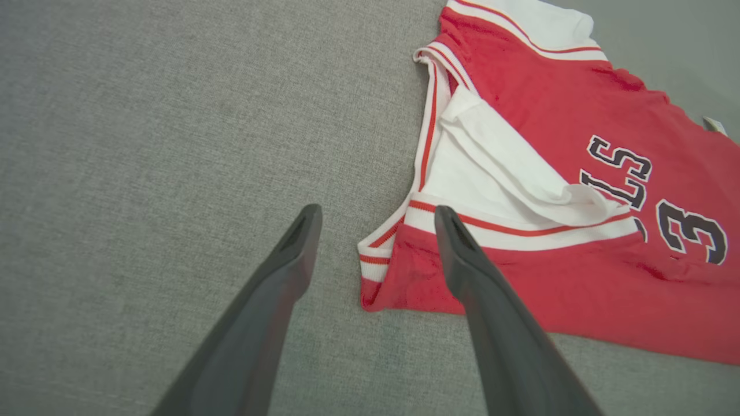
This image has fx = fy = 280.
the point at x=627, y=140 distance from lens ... 22.9 centimeters
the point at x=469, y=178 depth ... 16.8 centimeters
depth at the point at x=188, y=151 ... 14.3 centimeters
